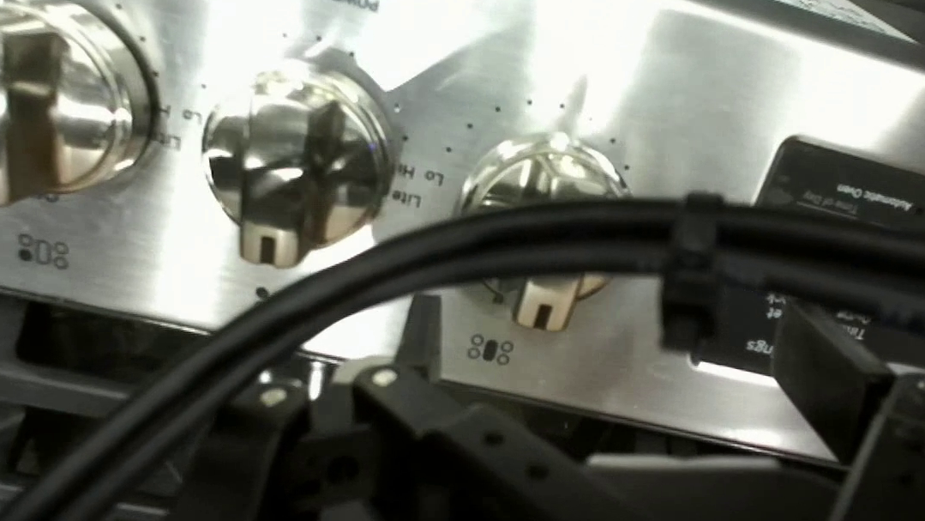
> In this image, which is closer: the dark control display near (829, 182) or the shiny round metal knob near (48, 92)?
shiny round metal knob
